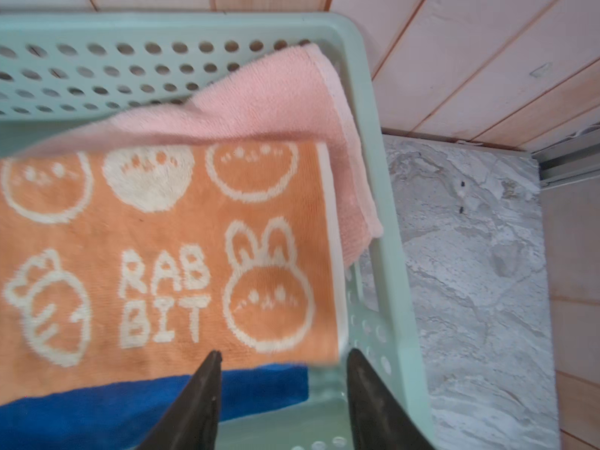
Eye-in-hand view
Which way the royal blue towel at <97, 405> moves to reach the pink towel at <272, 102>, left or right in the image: right.
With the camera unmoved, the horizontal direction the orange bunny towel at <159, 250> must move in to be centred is right.
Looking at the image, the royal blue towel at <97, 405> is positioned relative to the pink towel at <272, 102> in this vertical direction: down.
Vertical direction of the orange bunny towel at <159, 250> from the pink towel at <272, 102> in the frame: down
